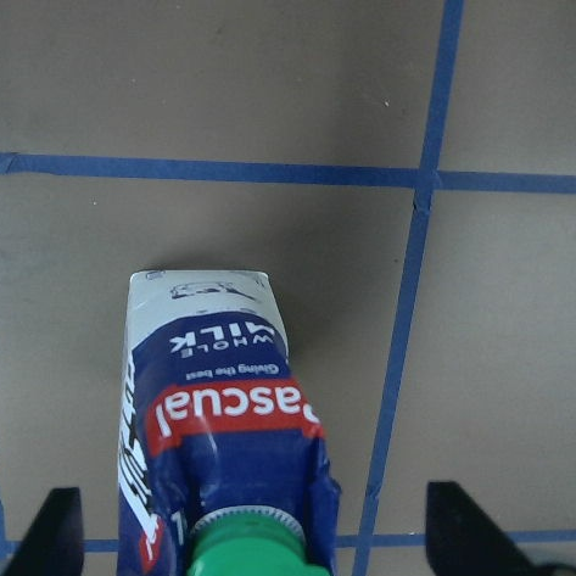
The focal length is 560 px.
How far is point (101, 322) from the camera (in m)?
0.316
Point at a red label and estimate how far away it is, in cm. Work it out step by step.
Pixel: (245, 404)
Endpoints: (146, 422), (308, 404)
Span in the image = sqrt((308 - 146)^2 + (422 - 404)^2) = 163 px
Real span: about 4.5 cm
Distance = focal length * real span / span in the image = 560 * 4.5 / 163 = 15.5 cm
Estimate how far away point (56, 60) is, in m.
0.271
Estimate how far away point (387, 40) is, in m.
0.278
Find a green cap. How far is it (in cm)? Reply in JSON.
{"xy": [242, 548], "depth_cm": 13.4}
